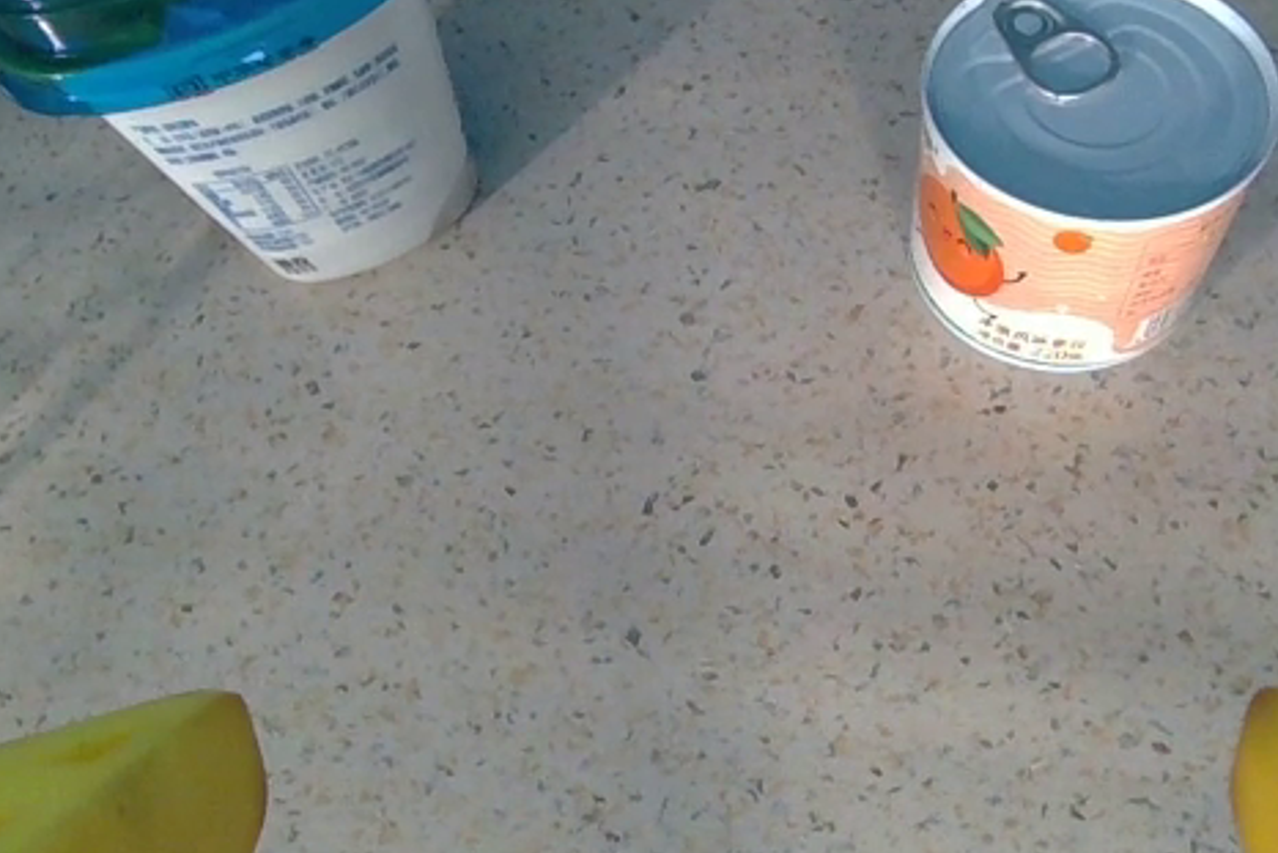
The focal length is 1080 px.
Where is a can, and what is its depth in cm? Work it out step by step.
Location: (1103, 102)
Edges: (922, 154), (1253, 178)
Size in the image = √((1253 - 922)² + (178 - 154)²) = 332 px
Actual size ≈ 6.6 cm
Depth = focal length × actual size / size in the image = 1080 × 6.6 / 332 = 21.5 cm
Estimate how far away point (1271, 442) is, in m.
0.248
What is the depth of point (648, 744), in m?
0.228
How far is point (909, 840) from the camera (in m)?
0.214
